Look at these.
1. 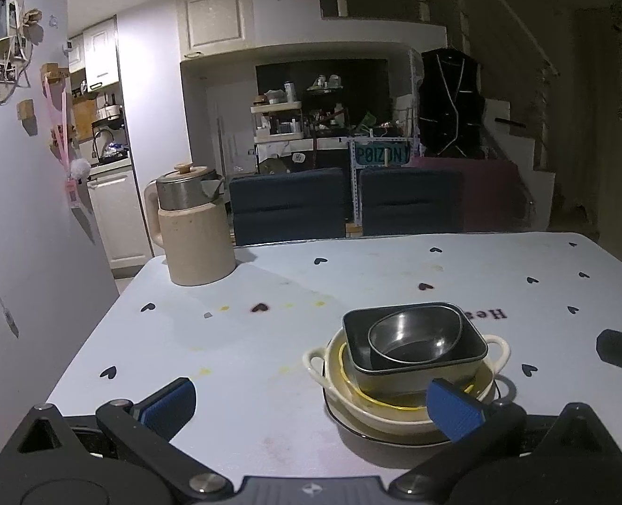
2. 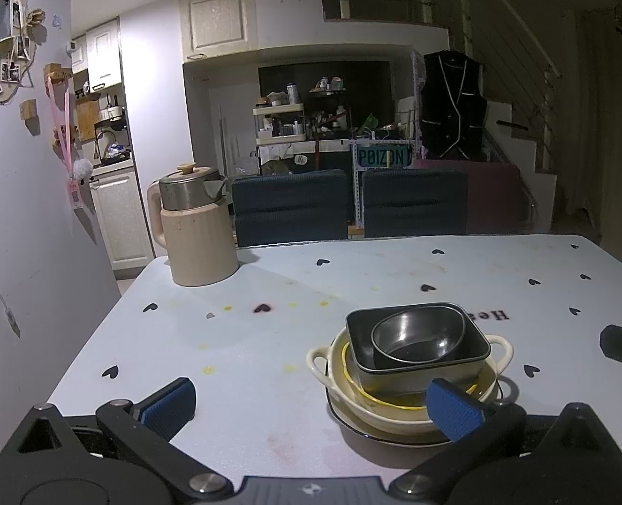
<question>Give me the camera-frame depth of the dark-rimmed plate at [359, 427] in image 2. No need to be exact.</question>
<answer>0.31 metres</answer>
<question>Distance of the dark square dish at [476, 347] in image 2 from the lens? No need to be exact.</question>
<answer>0.32 metres</answer>
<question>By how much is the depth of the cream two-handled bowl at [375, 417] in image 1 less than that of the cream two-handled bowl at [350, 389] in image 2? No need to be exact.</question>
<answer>0.04 metres</answer>
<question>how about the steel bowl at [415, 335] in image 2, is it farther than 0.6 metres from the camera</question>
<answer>no</answer>
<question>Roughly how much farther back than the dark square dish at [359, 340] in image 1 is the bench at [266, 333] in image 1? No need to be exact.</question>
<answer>0.17 metres</answer>
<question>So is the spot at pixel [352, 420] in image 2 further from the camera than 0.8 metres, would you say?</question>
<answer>no</answer>
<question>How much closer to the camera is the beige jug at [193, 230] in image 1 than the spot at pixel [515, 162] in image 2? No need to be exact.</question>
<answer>1.52 metres</answer>
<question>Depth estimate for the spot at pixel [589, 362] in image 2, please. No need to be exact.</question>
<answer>0.38 metres</answer>
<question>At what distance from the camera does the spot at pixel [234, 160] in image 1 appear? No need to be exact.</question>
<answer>2.67 metres</answer>
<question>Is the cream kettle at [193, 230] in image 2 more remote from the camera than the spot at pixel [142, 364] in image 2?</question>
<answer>yes</answer>
